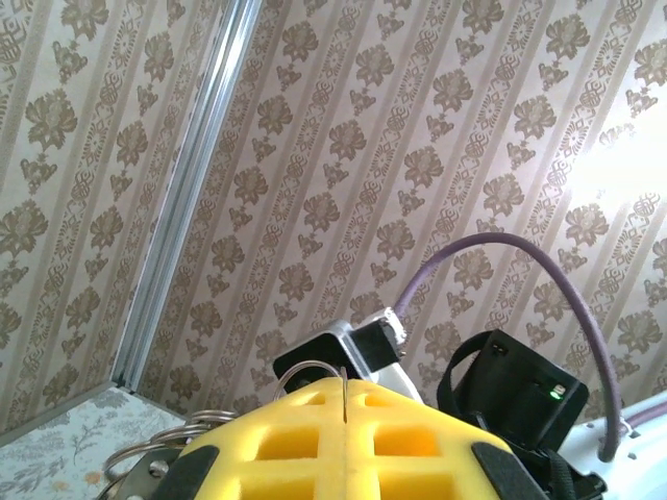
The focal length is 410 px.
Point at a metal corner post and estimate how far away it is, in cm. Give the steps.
Pixel: (240, 16)
Endpoints: (169, 186), (197, 195)
Size in the image = sqrt((197 - 169)^2 + (195 - 186)^2) = 29 px
Physical size: about 5.3 cm
Distance from the camera = focal length * physical size / size in the image = 410 * 5.3 / 29 = 74.9 cm
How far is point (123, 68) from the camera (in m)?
0.539
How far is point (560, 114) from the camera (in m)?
0.656
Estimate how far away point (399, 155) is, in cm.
70.1
